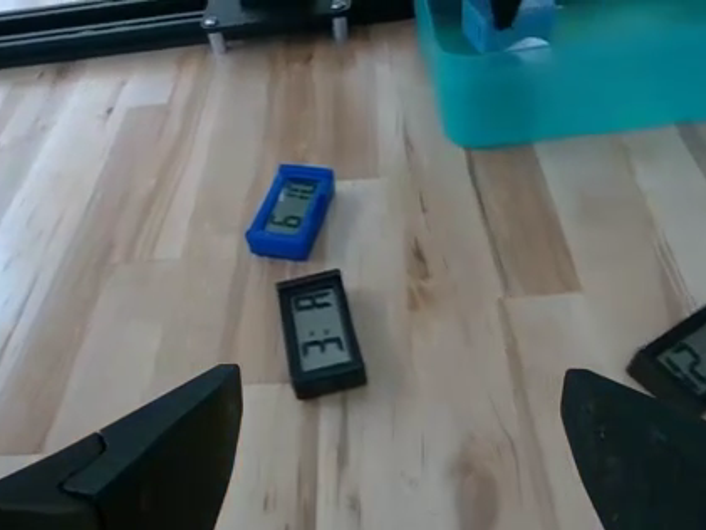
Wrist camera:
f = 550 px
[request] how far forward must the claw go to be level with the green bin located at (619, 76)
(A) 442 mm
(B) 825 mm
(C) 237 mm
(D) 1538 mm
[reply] (C) 237 mm
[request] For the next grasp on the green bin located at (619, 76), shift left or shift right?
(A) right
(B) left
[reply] (A) right
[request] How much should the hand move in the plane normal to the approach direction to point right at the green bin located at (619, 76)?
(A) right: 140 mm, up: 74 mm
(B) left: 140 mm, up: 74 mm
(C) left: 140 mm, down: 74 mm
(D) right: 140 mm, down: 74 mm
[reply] (A) right: 140 mm, up: 74 mm
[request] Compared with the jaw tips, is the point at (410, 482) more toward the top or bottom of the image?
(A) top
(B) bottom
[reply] (B) bottom
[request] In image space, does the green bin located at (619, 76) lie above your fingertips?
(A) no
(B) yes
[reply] (B) yes
